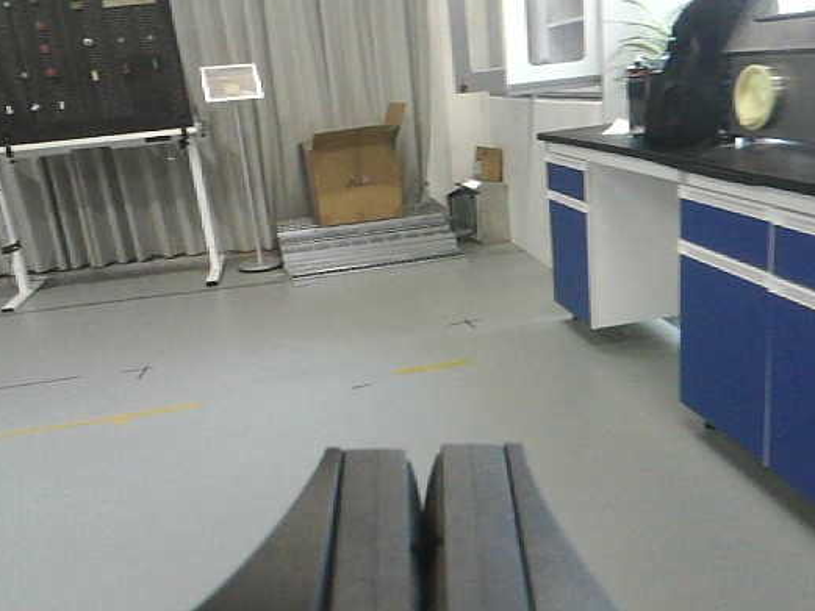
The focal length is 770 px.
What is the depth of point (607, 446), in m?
2.096
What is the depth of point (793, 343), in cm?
161.5
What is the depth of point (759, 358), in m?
1.745
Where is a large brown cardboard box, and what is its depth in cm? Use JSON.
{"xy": [354, 164], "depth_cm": 433.3}
